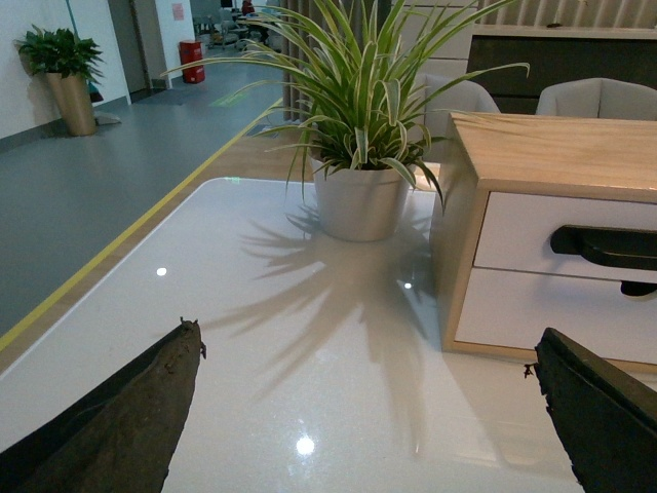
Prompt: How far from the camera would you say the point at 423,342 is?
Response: approximately 48.0 cm

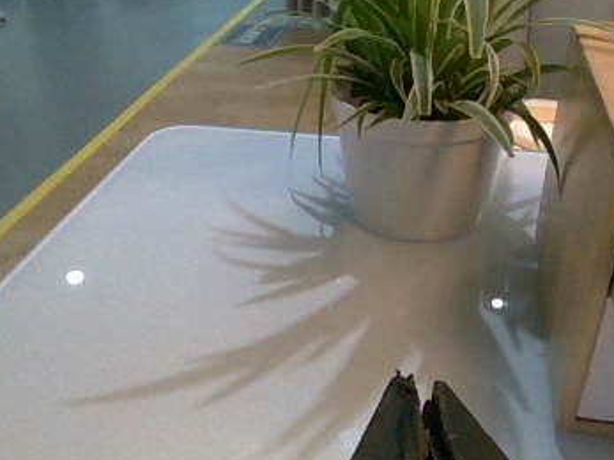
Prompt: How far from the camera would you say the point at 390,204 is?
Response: approximately 65.8 cm

